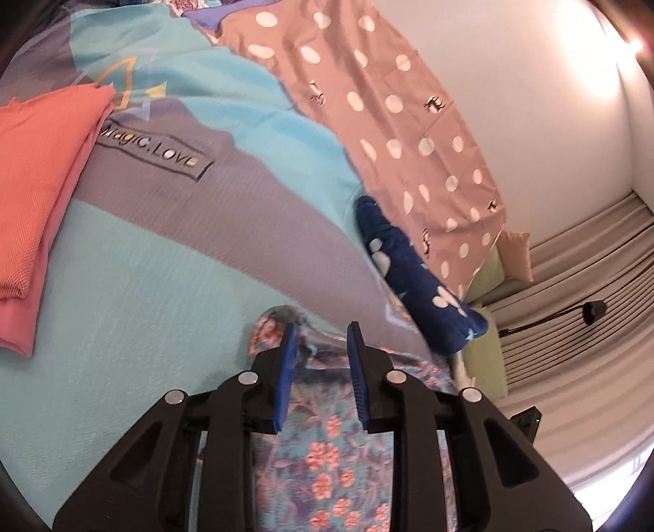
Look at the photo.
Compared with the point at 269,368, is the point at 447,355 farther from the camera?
Yes
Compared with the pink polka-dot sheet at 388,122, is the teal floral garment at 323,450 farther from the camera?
No
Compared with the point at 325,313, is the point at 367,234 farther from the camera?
Yes
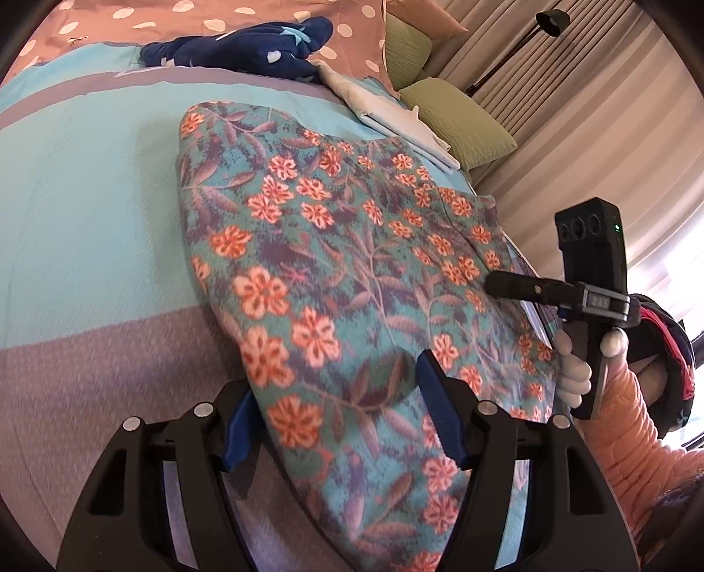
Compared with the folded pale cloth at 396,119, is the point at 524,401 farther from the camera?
No
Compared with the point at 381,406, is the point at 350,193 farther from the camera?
Yes
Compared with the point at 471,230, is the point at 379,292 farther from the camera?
No
